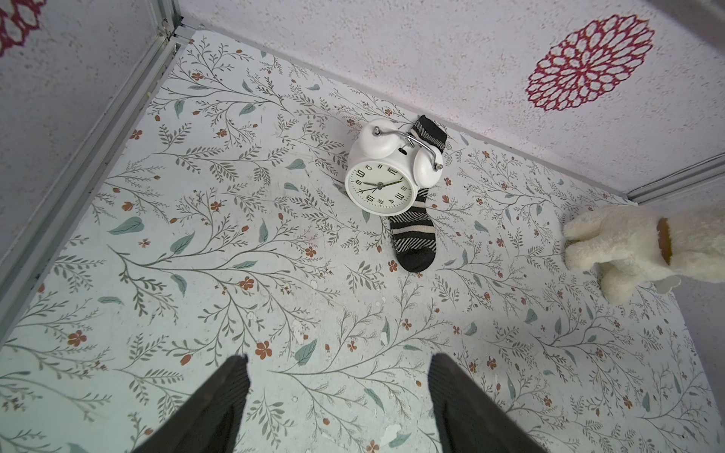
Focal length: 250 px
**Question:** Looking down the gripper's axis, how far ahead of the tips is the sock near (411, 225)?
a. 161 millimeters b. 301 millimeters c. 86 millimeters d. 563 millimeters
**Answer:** b

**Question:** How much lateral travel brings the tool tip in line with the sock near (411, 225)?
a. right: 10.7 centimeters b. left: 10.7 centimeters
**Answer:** a

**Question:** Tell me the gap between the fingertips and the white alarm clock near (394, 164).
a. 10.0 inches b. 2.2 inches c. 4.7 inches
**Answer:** a

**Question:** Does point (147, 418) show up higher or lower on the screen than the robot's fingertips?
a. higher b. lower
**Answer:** b

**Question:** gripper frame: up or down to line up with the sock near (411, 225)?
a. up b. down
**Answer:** b

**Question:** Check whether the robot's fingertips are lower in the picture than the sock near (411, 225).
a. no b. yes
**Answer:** b

